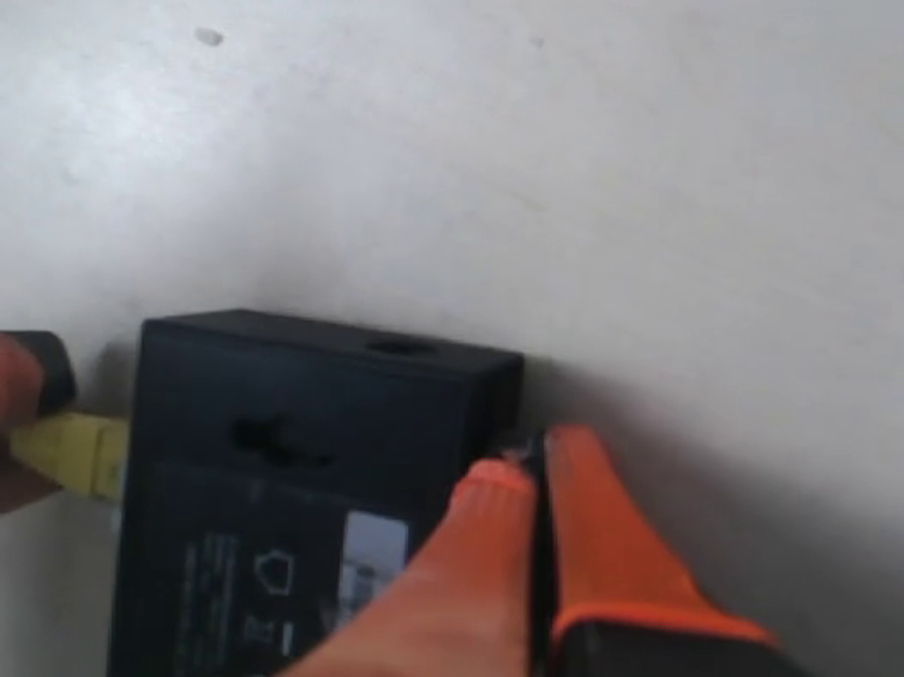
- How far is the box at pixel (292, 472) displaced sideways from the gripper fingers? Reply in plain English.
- For the fingers to line up with the box at pixel (292, 472), the hand should shift 3.3 cm left.
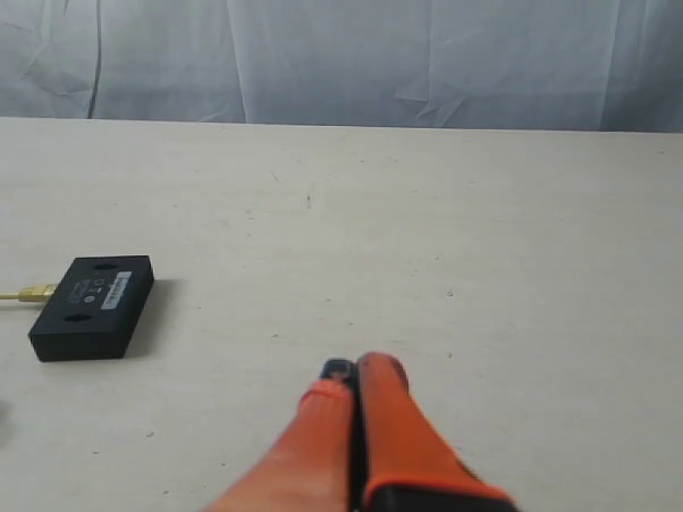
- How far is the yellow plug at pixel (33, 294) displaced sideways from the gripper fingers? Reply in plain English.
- For the fingers to line up with the yellow plug at pixel (33, 294), the hand should shift 22.3 cm left.
